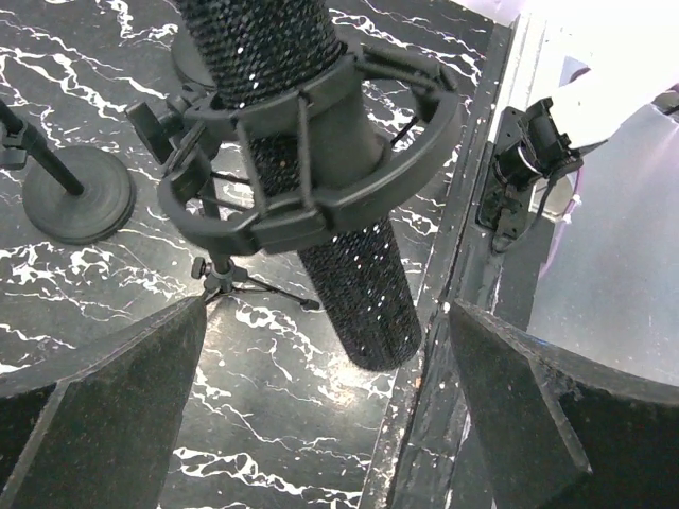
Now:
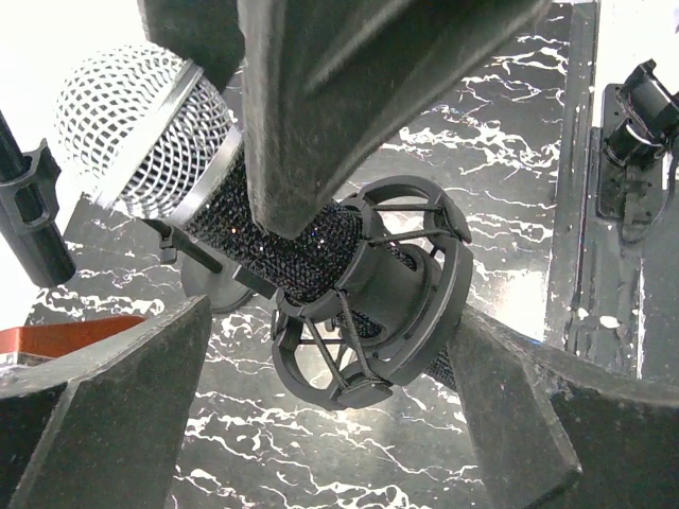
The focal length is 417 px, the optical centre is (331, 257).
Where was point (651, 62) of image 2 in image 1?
[549, 100]
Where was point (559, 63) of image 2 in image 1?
[474, 73]
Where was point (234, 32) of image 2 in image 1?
out of view
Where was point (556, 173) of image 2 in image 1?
[451, 174]
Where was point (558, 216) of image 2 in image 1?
[445, 215]
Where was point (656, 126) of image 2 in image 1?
[545, 157]
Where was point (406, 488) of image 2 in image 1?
[258, 456]
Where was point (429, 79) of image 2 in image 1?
moved
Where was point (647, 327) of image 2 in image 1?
hidden
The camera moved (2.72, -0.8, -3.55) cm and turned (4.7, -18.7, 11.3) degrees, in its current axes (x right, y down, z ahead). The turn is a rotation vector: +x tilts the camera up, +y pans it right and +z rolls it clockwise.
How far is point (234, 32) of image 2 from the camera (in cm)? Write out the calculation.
Match in image 1: out of view, so can't triangulate
Depth by eye ≈ 14.8 cm
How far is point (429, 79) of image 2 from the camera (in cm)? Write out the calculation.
Match in image 1: it moved, so can't triangulate
Depth by eye ≈ 9.4 cm
